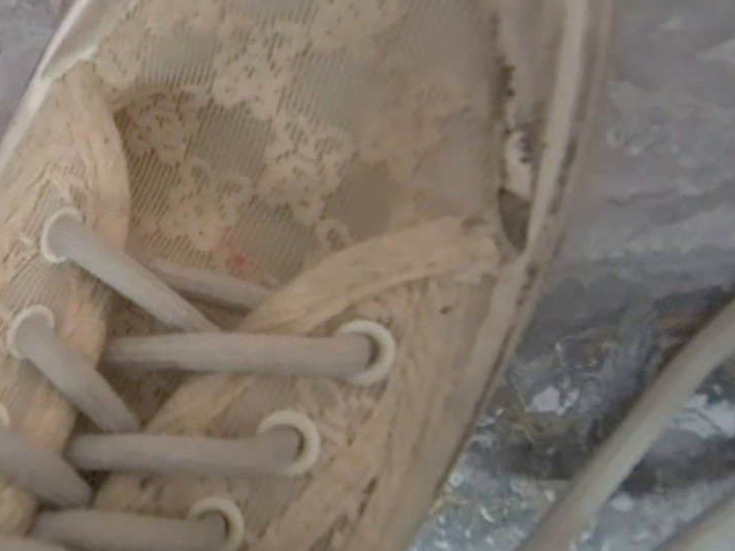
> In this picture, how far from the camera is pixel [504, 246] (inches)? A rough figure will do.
Estimated at 4 in.
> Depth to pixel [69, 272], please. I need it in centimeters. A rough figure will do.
Around 9 cm.
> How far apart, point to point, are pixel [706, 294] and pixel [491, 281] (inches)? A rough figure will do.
Around 3 in.
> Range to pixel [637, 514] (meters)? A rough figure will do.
Close to 0.15 m.
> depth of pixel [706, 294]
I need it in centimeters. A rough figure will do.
15 cm, roughly.
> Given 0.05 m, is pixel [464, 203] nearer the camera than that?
no
